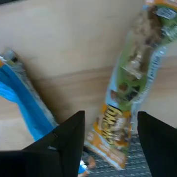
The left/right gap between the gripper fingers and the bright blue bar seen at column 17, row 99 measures 70 millimeters to the left.
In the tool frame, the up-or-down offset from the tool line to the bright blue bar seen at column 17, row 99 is 8 millimeters up.
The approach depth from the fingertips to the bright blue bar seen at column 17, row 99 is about 13 millimeters.
